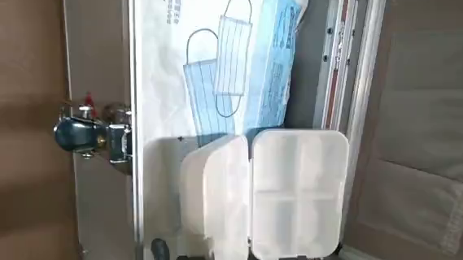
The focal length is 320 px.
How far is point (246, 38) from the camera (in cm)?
20.5
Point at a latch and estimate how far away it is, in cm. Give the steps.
Location: (87, 134)
Endpoints: (90, 158), (109, 104)
Size in the image = √((109 − 90)² + (158 − 104)²) = 57 px
True size ≈ 2.9 cm
Depth = focal length × true size ÷ size in the image = 320 × 2.9 ÷ 57 = 16.3 cm
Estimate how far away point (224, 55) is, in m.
0.200
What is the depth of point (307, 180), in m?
0.239
